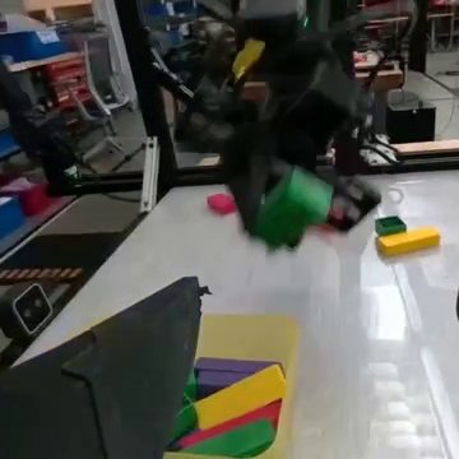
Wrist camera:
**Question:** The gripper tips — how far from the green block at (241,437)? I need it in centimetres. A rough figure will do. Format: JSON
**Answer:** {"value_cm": 22}

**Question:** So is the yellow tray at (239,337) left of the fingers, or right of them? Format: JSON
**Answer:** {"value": "left"}

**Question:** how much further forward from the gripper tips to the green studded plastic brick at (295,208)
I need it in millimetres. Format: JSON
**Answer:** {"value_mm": 166}

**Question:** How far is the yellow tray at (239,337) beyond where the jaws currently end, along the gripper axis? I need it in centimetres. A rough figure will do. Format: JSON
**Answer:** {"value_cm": 20}

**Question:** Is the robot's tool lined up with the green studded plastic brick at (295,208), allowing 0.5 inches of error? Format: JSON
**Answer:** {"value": false}

